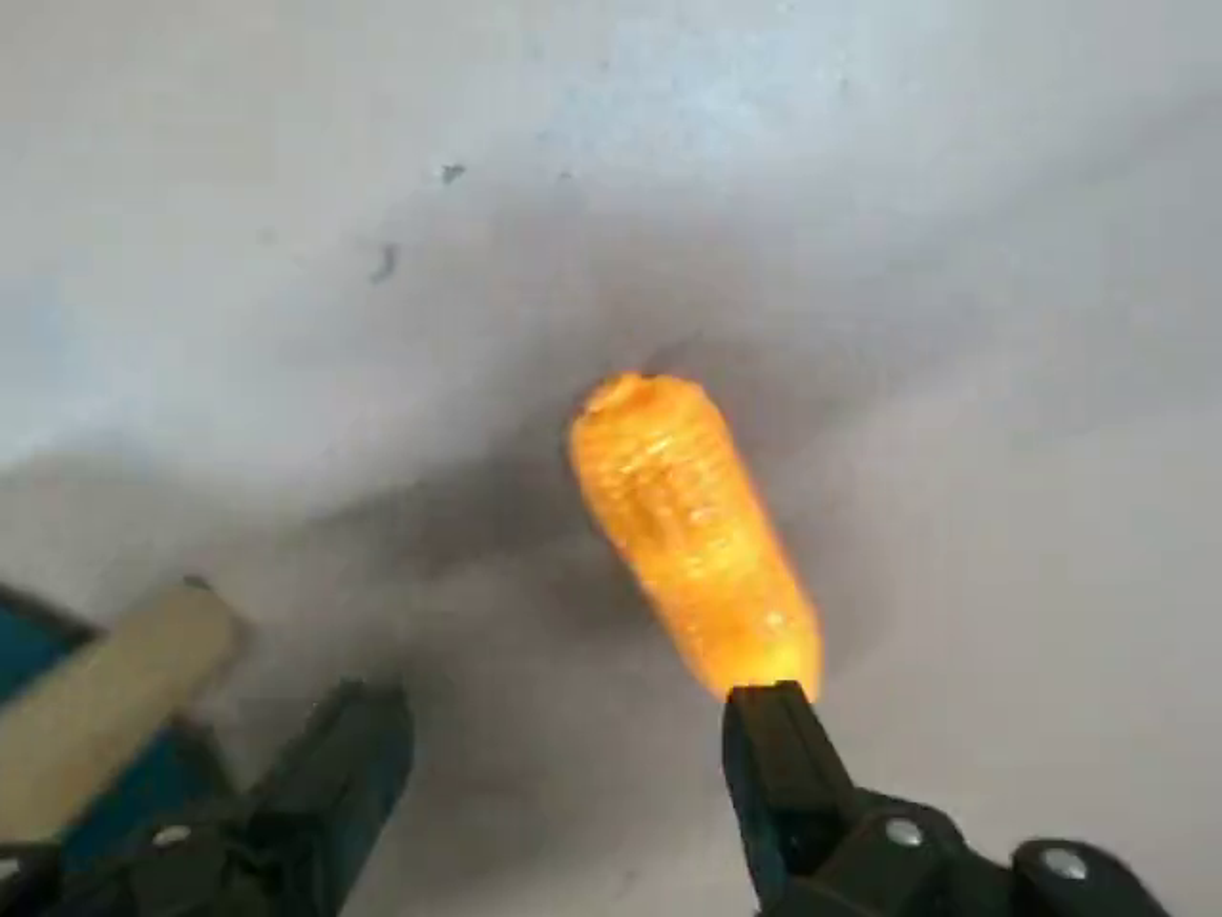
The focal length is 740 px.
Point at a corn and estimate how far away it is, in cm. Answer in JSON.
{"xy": [663, 478], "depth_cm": 20.5}
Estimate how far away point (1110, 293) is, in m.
0.225
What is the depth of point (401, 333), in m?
0.236
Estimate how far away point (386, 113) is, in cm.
21.5
